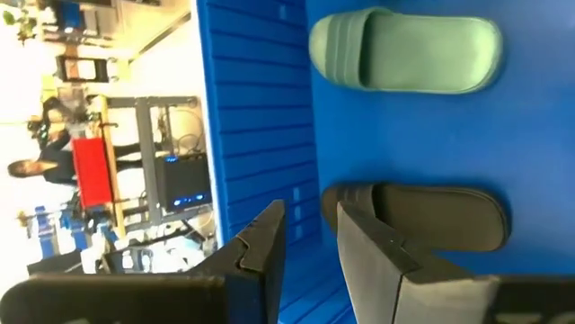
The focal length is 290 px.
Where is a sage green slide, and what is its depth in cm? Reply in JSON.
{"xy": [382, 49], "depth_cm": 36.6}
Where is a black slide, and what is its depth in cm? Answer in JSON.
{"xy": [452, 217], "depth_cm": 34.8}
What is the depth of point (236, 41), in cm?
39.6
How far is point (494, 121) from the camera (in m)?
0.313
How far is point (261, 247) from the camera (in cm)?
6.9
